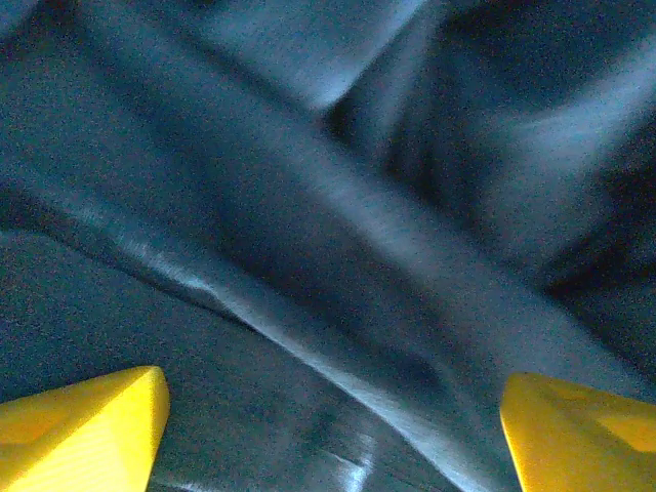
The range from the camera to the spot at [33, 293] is 3 in.
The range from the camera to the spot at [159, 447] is 4 in.
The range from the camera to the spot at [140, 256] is 4 in.
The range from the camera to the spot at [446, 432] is 4 in.
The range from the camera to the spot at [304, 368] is 4 in.
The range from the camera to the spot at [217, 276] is 4 in.
